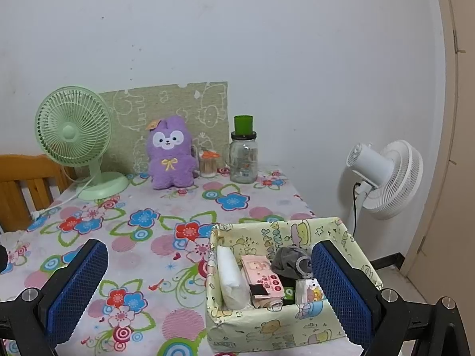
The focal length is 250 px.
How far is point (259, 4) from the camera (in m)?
0.640
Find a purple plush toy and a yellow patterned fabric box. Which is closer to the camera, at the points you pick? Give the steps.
Purple plush toy: pixel (171, 154), depth ≈ 68.5 cm
Yellow patterned fabric box: pixel (287, 282), depth ≈ 29.5 cm
Compare the depths: 29.5 < 68.5
Answer: yellow patterned fabric box
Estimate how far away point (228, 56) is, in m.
0.704
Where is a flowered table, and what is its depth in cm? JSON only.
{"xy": [147, 246], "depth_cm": 45.8}
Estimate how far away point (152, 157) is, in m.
0.698
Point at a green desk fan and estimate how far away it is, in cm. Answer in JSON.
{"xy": [77, 134], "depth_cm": 54.1}
